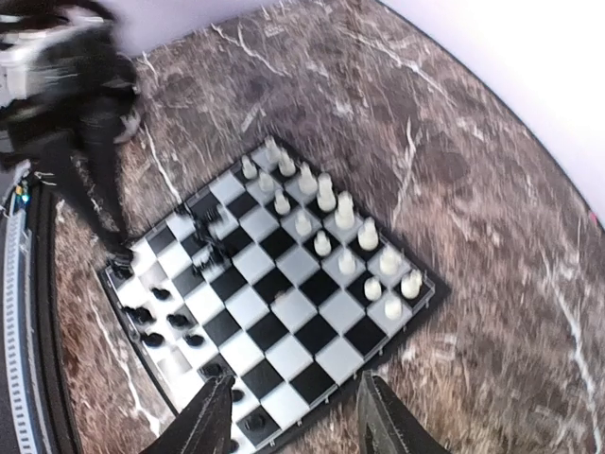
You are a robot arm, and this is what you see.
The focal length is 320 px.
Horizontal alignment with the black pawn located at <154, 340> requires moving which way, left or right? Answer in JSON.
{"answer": "left"}

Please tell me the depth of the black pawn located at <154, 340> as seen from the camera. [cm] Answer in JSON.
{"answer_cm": 28.7}

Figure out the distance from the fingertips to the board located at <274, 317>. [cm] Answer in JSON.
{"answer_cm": 20.6}

